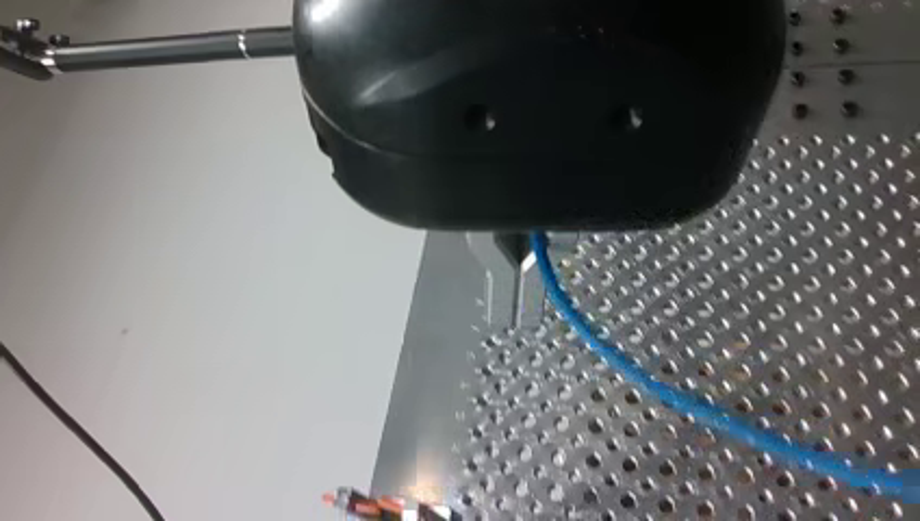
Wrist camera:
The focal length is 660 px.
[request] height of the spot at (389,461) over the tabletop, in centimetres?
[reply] 0.0cm
